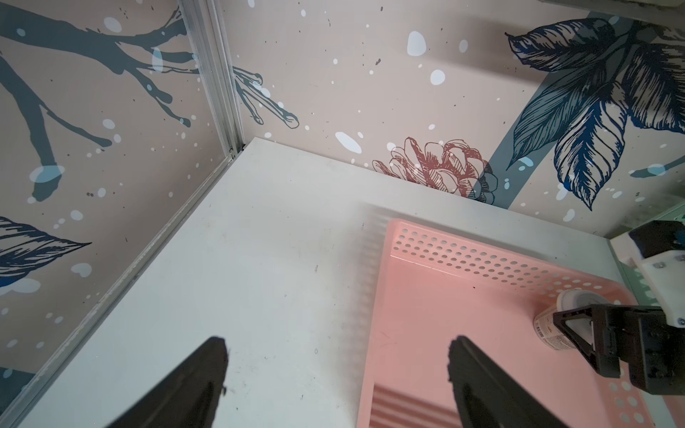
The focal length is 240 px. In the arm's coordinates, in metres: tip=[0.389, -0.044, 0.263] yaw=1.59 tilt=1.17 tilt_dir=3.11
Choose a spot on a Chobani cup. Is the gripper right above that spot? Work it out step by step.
Chobani cup: pixel (572, 299)
Spot straight below the gripper: (312, 398)
Offset right in the image ≈ 0.330 m
Offset up in the image ≈ 0.094 m
Image right, in the arm's axes = (cos(yaw), sin(yaw)) = (cos(1.59), sin(1.59)) = (-0.019, 1.000)
Image up, in the arm's axes = (-sin(yaw), cos(yaw)) = (-1.000, -0.019)
Move = offset right * image right + offset up * image up = 0.330 * (-0.019, 1.000) + 0.094 * (-1.000, -0.019) = (-0.100, 0.328) m
Target = tip + move = (0.389, -0.044) + (-0.100, 0.328) = (0.289, 0.284) m
Length of the move = sqrt((-0.100)^2 + 0.328^2) = 0.343 m
Lined up (within 0.02 m)? 0.343 >= 0.02, so no
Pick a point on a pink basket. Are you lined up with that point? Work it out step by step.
Pink basket: pixel (455, 286)
Spot straight below the gripper: (312, 398)
Offset right in the image ≈ 0.224 m
Offset up in the image ≈ 0.140 m
Image right, in the arm's axes = (cos(yaw), sin(yaw)) = (cos(1.59), sin(1.59)) = (-0.019, 1.000)
Image up, in the arm's axes = (-sin(yaw), cos(yaw)) = (-1.000, -0.019)
Move = offset right * image right + offset up * image up = 0.224 * (-0.019, 1.000) + 0.140 * (-1.000, -0.019) = (-0.144, 0.221) m
Target = tip + move = (0.389, -0.044) + (-0.144, 0.221) = (0.245, 0.177) m
Length of the move = sqrt((-0.144)^2 + 0.221^2) = 0.264 m
Lined up (within 0.02 m)? 0.264 >= 0.02, so no
